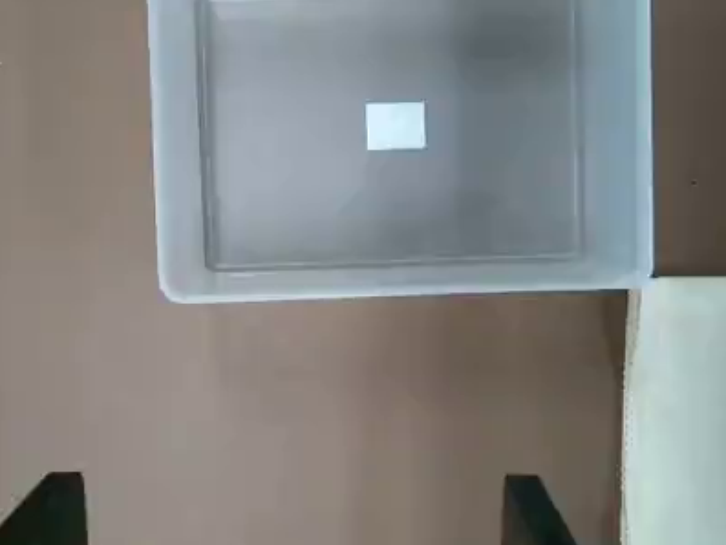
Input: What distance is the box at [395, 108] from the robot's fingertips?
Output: 0.439 meters
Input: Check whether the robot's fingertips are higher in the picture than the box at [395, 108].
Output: no
